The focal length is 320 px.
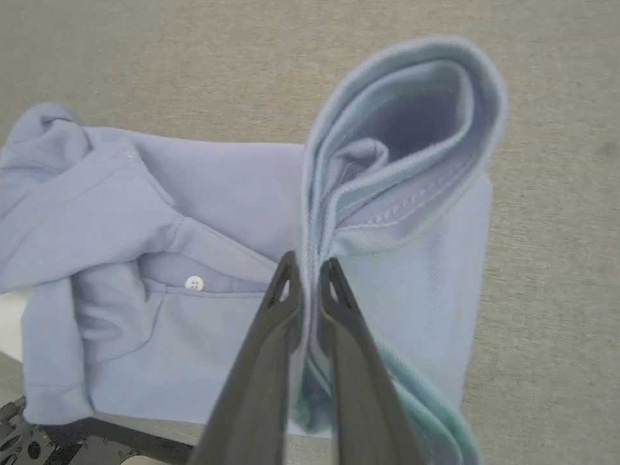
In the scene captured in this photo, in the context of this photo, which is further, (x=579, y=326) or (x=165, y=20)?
(x=165, y=20)

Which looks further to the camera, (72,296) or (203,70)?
(203,70)

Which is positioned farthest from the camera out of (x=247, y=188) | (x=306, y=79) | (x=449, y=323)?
(x=306, y=79)

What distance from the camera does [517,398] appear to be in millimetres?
177

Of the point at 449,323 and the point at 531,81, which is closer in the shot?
the point at 449,323

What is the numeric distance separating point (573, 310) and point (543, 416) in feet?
0.20

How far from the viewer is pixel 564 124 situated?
192mm

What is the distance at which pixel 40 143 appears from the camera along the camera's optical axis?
0.590ft

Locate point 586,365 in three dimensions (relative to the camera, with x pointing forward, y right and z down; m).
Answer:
(0.174, 0.151, 0.073)

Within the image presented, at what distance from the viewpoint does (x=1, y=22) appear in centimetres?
28.4

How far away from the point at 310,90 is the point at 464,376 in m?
0.20

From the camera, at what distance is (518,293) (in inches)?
7.15

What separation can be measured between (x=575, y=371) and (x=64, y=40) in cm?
44.2

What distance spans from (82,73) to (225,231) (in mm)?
195

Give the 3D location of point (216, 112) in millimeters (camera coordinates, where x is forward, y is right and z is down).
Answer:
(223, -66, -85)

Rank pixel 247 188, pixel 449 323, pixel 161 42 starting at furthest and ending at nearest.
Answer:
pixel 161 42 → pixel 247 188 → pixel 449 323

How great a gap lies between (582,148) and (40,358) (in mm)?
344

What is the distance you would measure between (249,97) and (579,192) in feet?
0.70

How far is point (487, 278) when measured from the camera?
184 mm

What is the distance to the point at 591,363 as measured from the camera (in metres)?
0.17

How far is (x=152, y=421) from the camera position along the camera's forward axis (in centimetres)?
20.8

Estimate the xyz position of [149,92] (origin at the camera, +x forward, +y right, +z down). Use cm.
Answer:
(23.5, -12.1, -10.6)

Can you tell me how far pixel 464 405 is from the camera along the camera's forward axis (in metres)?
0.18
